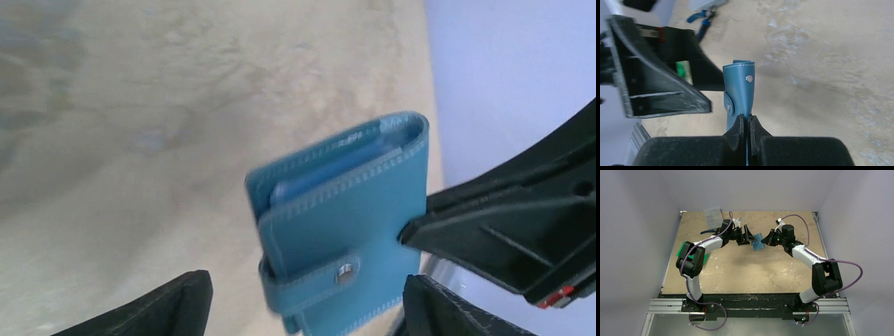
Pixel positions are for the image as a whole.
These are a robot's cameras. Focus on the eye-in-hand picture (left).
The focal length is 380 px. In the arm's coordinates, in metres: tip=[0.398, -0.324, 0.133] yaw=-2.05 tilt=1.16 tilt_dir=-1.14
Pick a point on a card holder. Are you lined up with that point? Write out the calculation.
Card holder: at (344, 232)
Spot straight below the gripper: (298, 279)
Error right in the image ~ 0.014 m
Error up in the image ~ 0.019 m
Image right, in the arm's axes = (cos(yaw), sin(yaw)) = (cos(-2.05), sin(-2.05)) = (-0.461, -0.887)
Image up, in the arm's axes = (-sin(yaw), cos(yaw)) = (0.887, -0.461)
Move = error right * image right + error up * image up = 0.014 * (-0.461, -0.887) + 0.019 * (0.887, -0.461) = (0.010, -0.021) m
Target = tip + move = (0.398, -0.324) + (0.010, -0.021) = (0.408, -0.345) m
Length of the move = sqrt(0.010**2 + (-0.021)**2) = 0.023 m
Lined up (within 0.02 m)? 0.023 >= 0.02, so no
